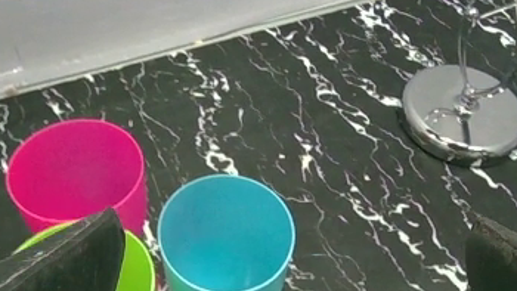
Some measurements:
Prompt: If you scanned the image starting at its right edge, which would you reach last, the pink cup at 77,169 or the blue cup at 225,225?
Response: The pink cup

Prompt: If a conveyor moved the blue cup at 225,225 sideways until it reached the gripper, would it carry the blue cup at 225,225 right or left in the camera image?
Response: Right

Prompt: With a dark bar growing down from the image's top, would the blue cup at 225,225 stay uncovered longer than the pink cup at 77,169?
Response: Yes

